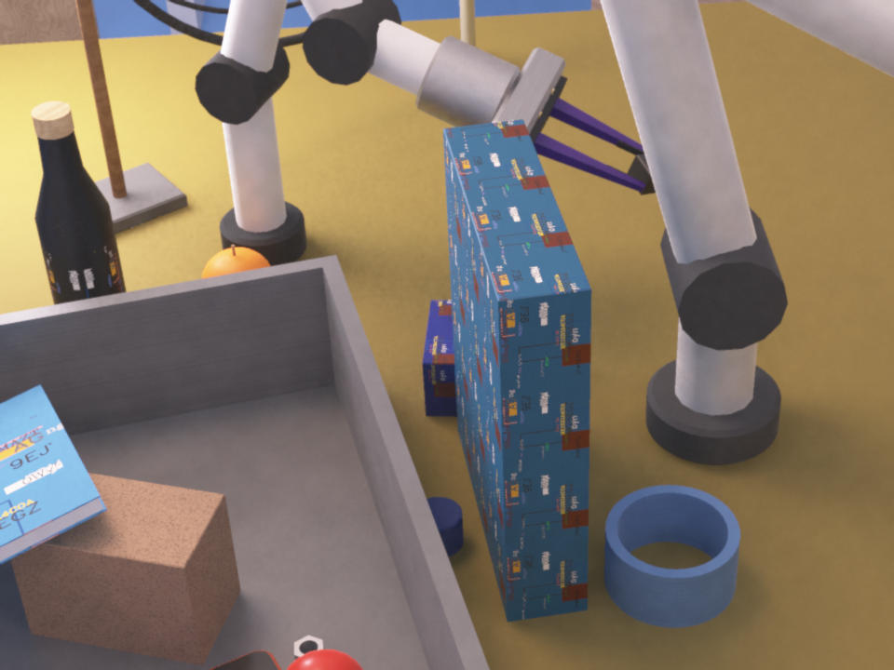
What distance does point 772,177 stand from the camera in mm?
1590

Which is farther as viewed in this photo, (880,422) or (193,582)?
(880,422)

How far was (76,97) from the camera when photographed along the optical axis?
1.777 m

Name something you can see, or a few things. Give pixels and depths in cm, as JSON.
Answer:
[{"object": "bottle", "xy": [73, 215], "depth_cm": 130.5}]

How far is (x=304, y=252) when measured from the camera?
1.520 meters

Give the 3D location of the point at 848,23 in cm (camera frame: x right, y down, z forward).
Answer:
(24.5, -19.0, 101.1)

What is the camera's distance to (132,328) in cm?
127.5

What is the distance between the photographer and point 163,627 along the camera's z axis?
1.105m

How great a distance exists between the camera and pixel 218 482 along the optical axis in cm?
126.7

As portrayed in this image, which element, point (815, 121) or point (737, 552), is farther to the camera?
point (815, 121)

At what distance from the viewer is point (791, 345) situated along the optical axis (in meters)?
1.378

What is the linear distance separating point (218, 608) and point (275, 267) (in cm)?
28.7

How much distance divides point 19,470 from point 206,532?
5.68 inches

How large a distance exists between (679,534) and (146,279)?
0.567 metres

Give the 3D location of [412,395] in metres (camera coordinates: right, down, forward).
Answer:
(-0.028, 0.050, 1.346)

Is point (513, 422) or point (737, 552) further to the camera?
point (737, 552)

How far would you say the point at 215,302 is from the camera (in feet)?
4.203

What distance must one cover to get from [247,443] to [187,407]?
66mm
